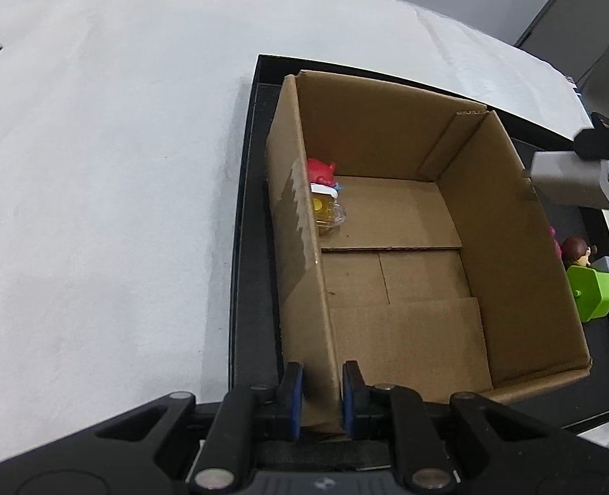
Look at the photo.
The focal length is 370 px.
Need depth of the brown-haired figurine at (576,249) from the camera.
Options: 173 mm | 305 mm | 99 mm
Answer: 305 mm
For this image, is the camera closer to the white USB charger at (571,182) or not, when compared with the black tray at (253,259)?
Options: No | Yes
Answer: Yes
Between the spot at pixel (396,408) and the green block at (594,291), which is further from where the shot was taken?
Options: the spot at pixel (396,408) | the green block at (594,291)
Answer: the green block at (594,291)
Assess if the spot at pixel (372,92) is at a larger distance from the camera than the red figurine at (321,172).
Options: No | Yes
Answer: No
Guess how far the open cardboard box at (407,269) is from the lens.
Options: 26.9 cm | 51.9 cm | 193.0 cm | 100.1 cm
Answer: 26.9 cm
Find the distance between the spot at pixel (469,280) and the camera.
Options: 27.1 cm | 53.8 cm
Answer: 27.1 cm
